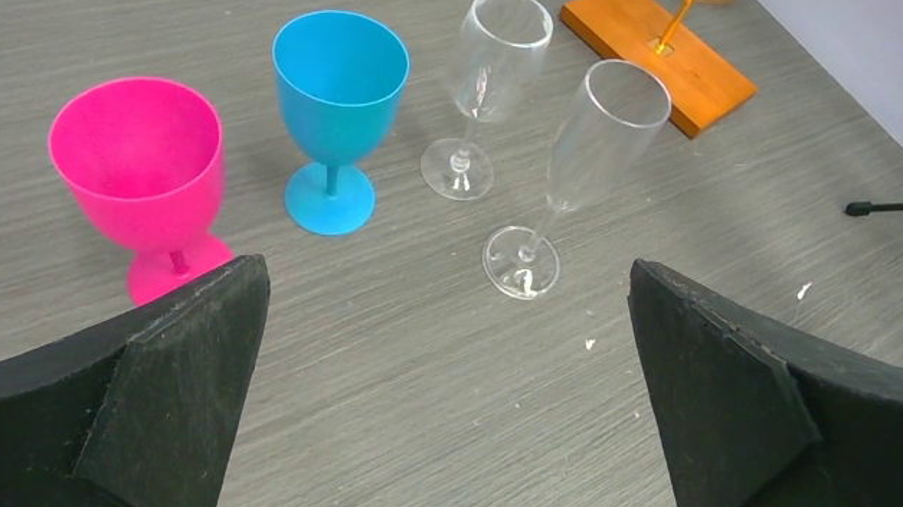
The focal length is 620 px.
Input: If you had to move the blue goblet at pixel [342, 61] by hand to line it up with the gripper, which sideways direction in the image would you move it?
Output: right
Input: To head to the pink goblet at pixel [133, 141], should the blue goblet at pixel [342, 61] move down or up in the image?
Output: down
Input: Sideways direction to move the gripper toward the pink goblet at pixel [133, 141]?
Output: left
